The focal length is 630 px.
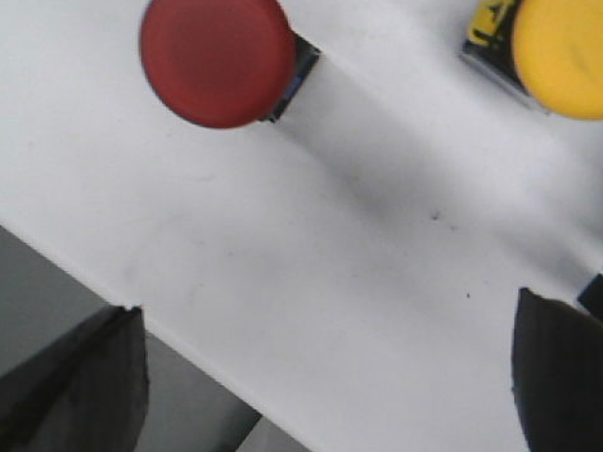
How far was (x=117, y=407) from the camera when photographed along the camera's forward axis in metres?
0.103

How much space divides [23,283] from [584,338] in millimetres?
1118

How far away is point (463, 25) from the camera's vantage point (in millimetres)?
219

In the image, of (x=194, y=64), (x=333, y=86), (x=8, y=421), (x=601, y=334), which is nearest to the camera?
(x=8, y=421)

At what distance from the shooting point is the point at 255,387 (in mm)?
258

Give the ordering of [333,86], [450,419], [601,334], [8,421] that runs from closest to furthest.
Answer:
[8,421], [601,334], [333,86], [450,419]

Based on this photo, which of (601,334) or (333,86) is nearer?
(601,334)

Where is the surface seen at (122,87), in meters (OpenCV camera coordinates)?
(-0.066, -0.051, 0.235)

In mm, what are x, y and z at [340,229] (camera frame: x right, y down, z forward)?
(15, 1, 240)

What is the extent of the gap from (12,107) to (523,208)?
0.193 meters

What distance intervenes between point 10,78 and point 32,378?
18.4 centimetres

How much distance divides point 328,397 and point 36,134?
0.151m

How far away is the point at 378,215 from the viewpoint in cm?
23.7

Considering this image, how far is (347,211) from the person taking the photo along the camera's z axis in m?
0.238

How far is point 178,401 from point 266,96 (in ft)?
3.461

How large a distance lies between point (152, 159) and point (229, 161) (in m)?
0.029

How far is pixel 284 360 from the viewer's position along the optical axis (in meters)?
0.255

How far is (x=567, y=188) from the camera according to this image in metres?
0.229

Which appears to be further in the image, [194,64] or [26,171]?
[26,171]

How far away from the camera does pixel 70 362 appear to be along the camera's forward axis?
3.50 inches

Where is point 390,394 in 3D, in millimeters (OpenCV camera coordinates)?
(35, 67, 254)

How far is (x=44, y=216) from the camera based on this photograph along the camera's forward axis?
9.81 inches

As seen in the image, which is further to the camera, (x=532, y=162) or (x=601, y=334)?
(x=532, y=162)
